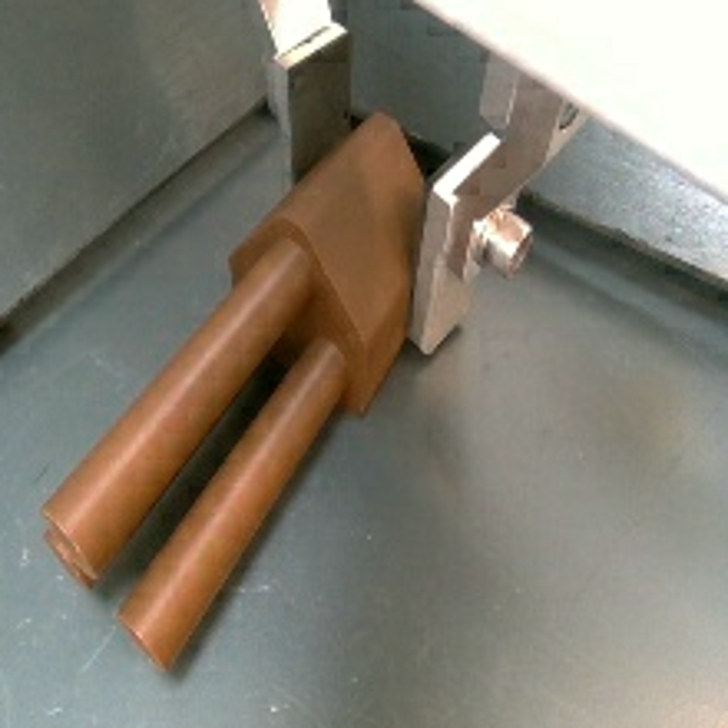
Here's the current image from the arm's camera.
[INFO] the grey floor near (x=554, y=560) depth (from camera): 11.3 cm.
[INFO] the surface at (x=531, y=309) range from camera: 15.2 cm.
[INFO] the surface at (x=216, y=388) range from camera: 10.5 cm.
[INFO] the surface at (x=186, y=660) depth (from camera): 9.8 cm.
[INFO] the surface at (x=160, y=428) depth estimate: 9.7 cm.
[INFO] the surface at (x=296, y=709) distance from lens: 9.5 cm.
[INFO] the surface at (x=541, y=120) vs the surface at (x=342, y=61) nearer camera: The surface at (x=541, y=120).
